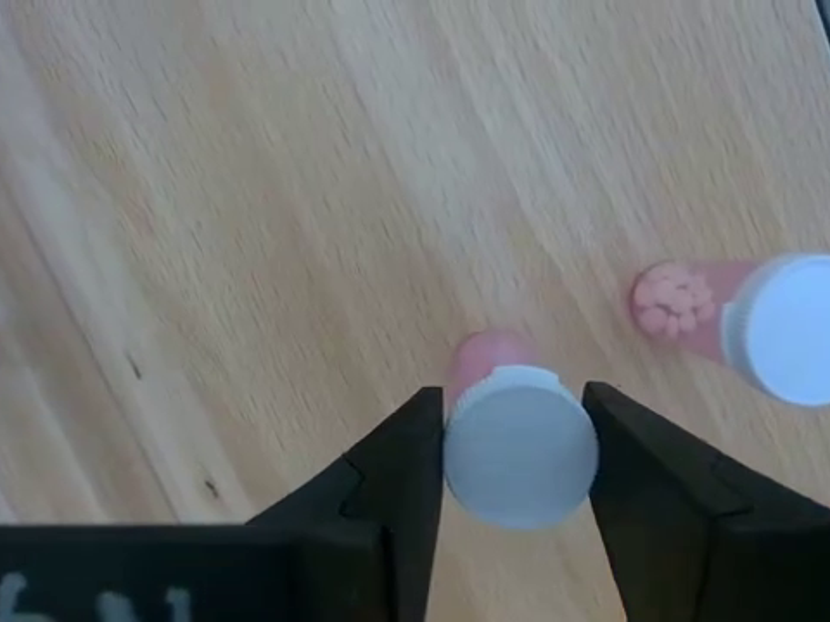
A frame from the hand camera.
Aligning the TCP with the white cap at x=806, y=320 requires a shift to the right.
